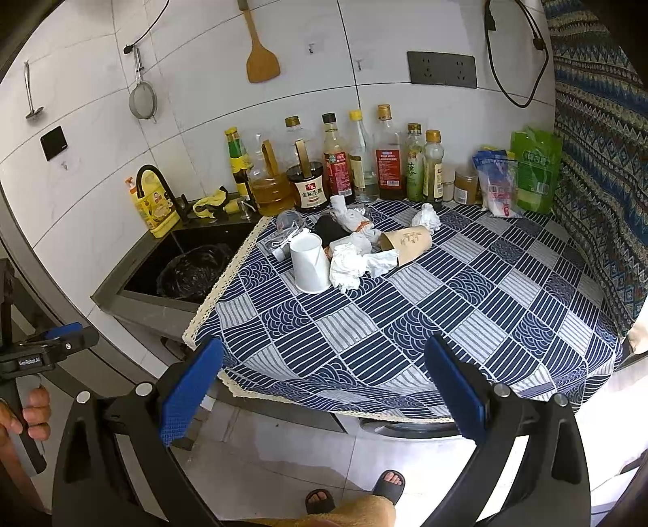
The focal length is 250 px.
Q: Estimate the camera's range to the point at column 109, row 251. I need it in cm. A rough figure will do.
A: 63
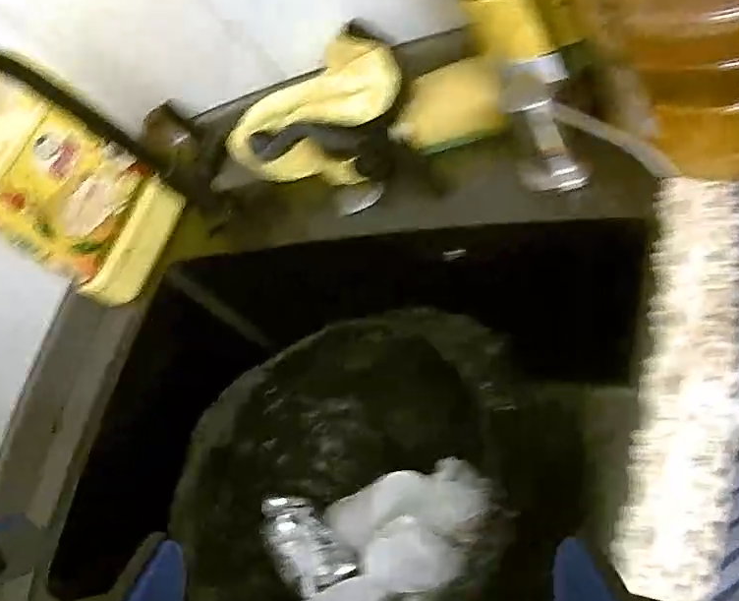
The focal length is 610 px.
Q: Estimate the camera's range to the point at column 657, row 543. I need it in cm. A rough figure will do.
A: 20
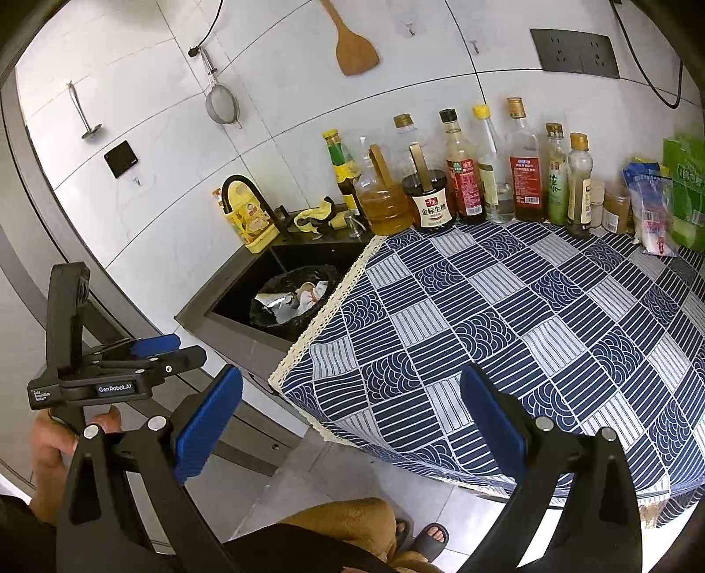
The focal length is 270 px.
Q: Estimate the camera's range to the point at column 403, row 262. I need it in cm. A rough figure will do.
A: 53
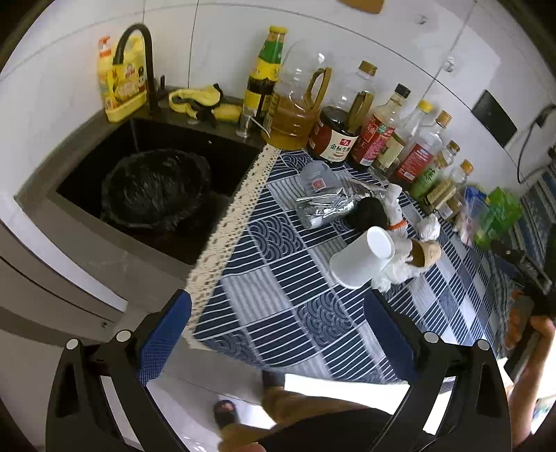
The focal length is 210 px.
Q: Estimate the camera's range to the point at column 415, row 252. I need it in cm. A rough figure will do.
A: 35
